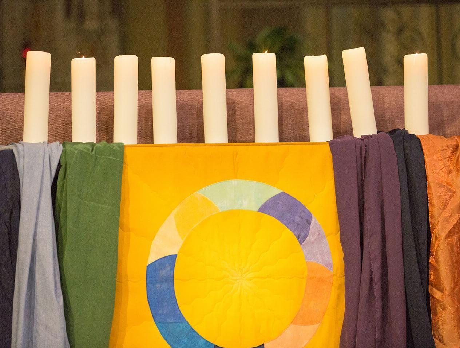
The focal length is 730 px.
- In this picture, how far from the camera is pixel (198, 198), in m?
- The camera is 1.91 m from pixel (198, 198).
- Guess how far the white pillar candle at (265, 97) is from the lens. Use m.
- About 2.00 m.
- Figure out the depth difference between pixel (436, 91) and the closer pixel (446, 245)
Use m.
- Close to 0.43 m.
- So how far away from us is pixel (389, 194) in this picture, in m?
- Maybe 1.89 m.
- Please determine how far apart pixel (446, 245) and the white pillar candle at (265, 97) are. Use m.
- My estimate is 0.62 m.
